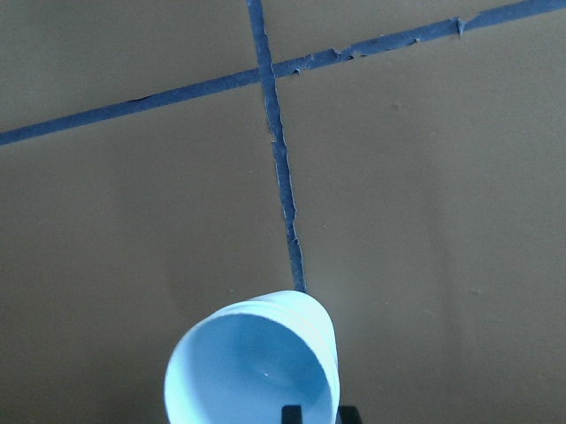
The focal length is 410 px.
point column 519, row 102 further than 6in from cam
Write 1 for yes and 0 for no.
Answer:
1
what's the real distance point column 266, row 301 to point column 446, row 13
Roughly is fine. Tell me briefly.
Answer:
Straight line: 8in.
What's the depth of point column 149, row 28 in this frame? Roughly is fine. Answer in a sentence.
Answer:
It's 12in away.
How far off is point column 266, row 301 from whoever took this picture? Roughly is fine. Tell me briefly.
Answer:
Estimated at 9in.
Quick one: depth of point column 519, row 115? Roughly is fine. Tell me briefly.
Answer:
10in from the camera.
